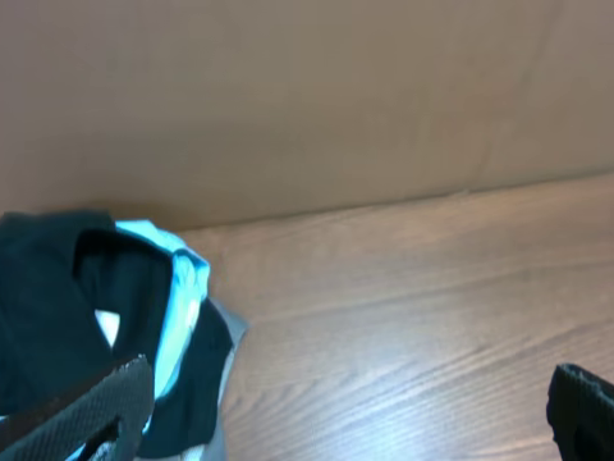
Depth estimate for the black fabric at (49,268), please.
around 13.4 inches
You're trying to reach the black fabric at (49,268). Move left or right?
left
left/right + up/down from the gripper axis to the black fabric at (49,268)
9.9 inches to the left, 4.2 inches down
